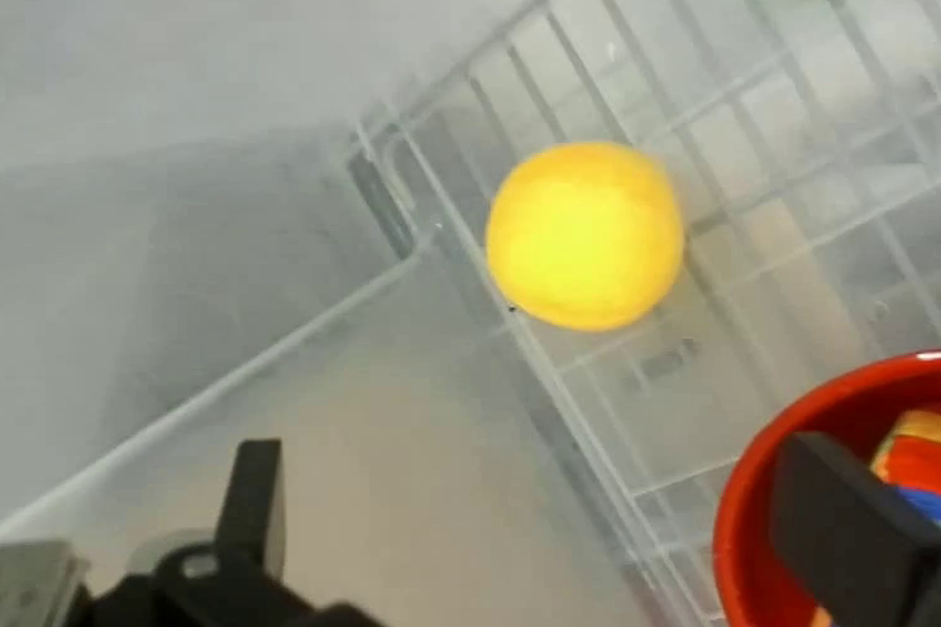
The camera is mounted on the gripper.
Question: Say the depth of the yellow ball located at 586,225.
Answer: Approximately 30.1 cm

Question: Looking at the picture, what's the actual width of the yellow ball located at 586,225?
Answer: Approximately 6.6 cm

